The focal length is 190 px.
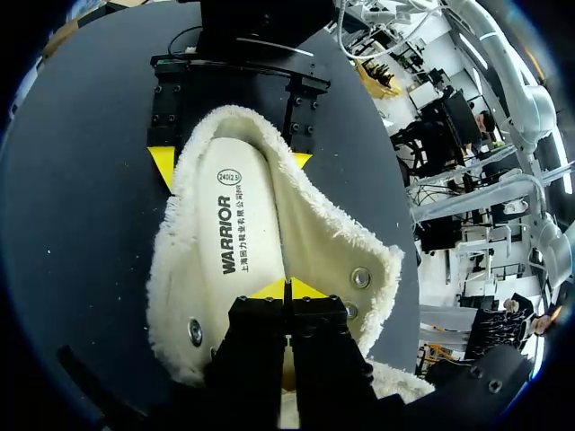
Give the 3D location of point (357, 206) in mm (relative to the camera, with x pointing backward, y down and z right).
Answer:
(-207, -5, 77)

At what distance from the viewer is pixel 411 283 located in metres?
0.243

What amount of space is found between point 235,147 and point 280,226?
0.215ft

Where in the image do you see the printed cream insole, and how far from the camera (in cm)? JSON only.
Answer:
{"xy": [243, 225], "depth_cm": 12.4}

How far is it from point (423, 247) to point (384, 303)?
4.817ft

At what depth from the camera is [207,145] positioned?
0.348 ft

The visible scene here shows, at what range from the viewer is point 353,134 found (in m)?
0.233

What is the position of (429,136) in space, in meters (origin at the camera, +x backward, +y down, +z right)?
(-1.176, -0.622, 1.163)

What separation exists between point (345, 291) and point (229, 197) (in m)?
0.091

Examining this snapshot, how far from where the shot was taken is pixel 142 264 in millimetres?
103

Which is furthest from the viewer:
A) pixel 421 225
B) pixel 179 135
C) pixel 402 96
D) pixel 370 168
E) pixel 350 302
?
pixel 402 96

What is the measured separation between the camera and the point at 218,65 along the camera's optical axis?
0.092 m

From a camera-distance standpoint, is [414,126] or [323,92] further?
[414,126]

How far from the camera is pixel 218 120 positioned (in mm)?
107

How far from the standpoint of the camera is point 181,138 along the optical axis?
0.133m

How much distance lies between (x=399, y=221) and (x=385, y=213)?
3.7 cm

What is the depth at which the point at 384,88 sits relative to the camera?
5.457 ft

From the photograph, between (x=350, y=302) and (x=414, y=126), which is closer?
(x=350, y=302)
